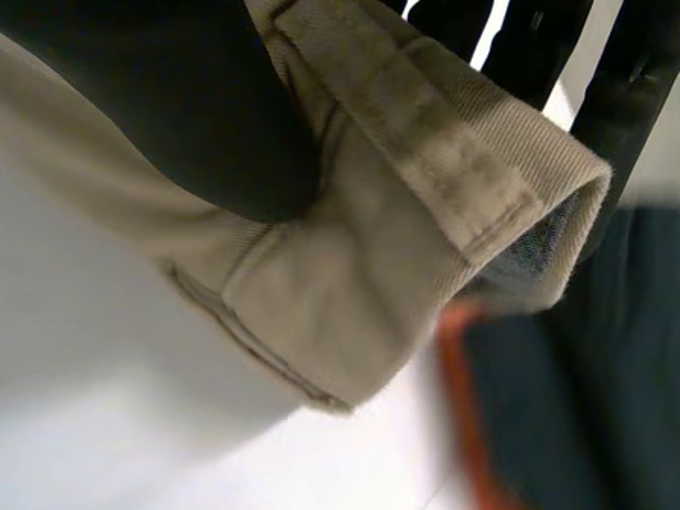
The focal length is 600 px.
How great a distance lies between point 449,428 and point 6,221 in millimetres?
220

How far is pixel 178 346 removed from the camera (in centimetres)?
21.1

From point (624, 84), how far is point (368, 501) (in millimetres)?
200

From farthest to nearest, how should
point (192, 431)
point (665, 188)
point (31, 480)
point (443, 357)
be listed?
point (665, 188)
point (443, 357)
point (192, 431)
point (31, 480)

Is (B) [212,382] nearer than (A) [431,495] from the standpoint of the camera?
Yes

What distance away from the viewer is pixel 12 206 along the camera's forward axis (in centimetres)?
18.4

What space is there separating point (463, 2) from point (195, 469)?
16.5 cm

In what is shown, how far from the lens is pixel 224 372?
221 mm

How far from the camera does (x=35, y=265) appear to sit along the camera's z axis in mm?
184

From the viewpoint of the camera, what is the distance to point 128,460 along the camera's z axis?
188mm

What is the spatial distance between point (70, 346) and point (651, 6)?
175 mm

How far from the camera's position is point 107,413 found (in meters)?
0.188

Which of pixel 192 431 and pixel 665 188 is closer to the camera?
pixel 192 431

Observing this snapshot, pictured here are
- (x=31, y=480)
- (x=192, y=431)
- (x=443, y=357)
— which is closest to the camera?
(x=31, y=480)

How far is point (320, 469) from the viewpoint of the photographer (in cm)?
24.0

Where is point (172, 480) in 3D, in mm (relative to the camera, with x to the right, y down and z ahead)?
(-53, 72, 197)

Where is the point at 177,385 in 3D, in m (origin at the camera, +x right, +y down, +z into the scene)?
(-0.055, 0.044, 0.207)

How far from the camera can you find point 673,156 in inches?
22.70

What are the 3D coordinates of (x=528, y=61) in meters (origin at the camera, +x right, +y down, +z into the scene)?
(0.042, -0.043, 0.130)

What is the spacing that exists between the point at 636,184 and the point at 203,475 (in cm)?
55.7

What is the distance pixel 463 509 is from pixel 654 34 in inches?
9.81

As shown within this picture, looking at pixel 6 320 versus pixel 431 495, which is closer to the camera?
pixel 6 320

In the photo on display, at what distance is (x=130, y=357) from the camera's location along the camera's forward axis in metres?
0.197
